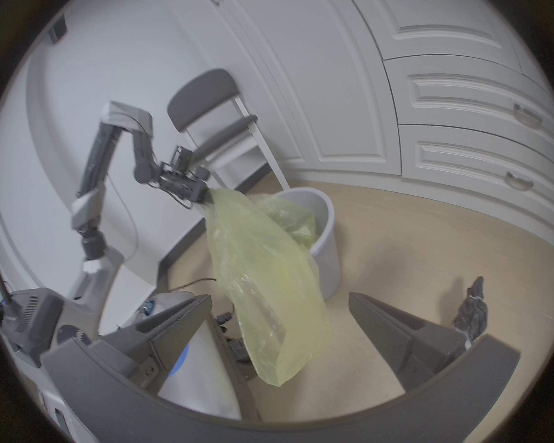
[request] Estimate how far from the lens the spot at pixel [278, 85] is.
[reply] approx. 468 millimetres
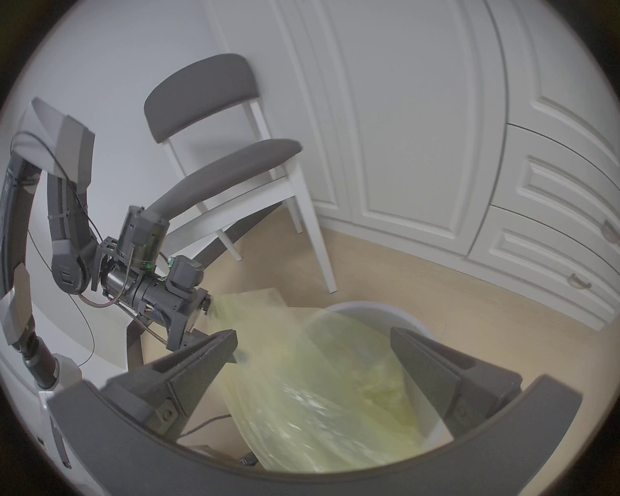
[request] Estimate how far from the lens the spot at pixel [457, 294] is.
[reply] approx. 391 millimetres
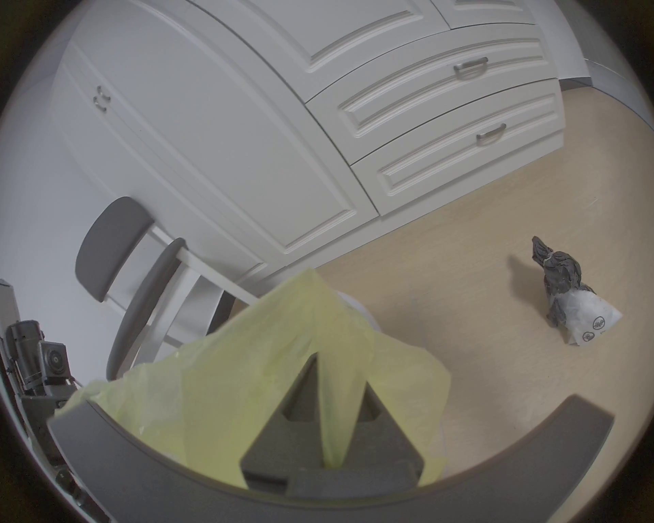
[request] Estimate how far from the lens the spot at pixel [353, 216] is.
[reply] approx. 522 millimetres
